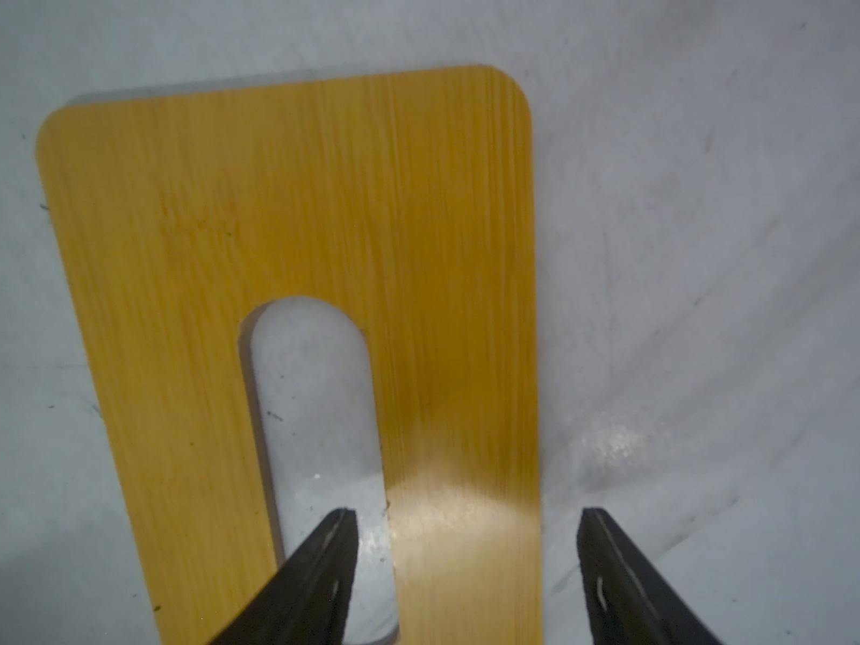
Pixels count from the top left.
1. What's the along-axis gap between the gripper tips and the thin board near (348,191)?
3.1 cm
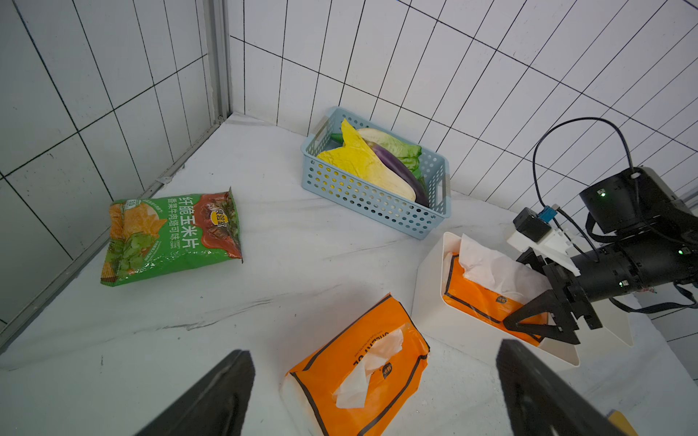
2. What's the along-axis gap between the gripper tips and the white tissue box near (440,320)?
17.9 cm
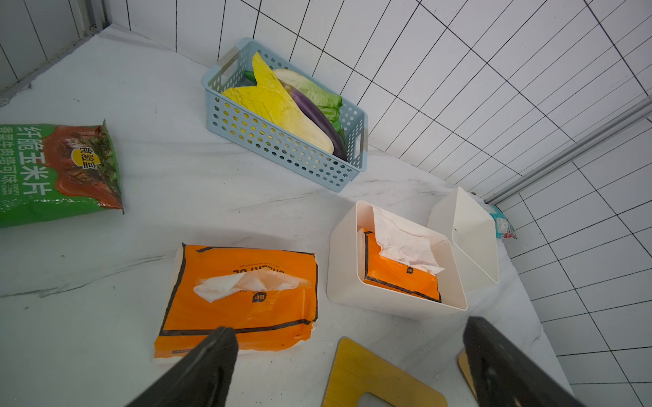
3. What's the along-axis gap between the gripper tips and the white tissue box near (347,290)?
16.6 cm
